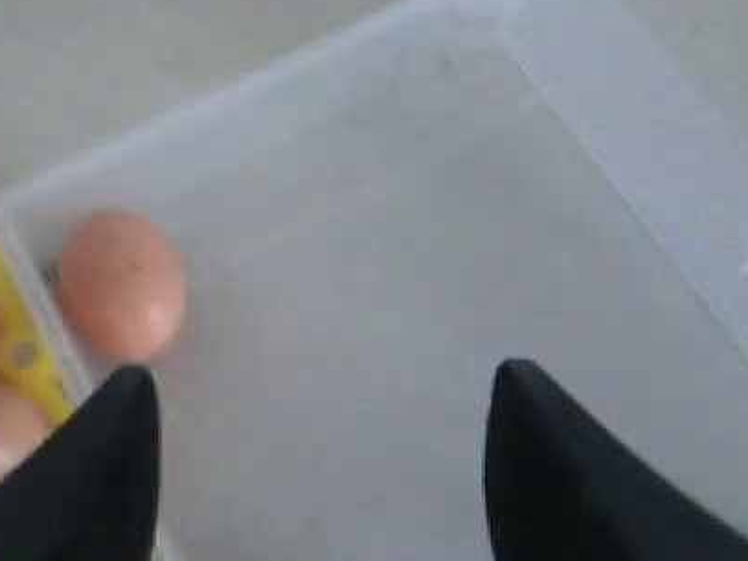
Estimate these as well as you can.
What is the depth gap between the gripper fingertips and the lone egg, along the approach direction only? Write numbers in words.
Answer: Eighteen centimetres.
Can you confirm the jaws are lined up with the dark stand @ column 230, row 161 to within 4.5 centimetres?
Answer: Not in the image.
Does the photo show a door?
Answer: Nope.
